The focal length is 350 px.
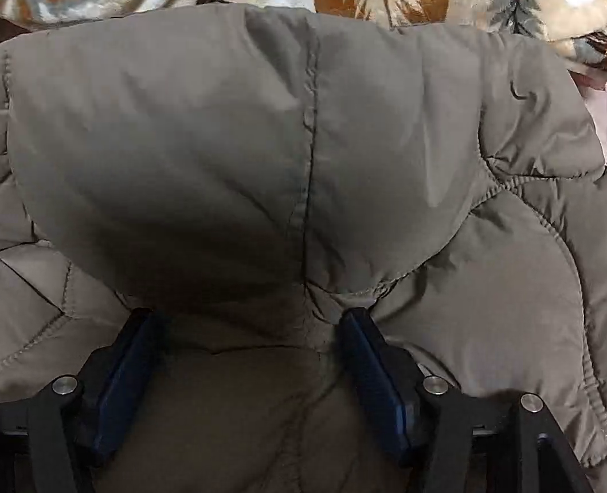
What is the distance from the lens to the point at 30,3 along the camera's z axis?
0.639 ft

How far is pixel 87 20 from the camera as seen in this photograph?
226 millimetres

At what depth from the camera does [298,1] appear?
0.771 ft

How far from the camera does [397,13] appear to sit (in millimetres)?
225

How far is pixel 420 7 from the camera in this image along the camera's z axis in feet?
0.707

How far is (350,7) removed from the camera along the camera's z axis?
0.230 meters
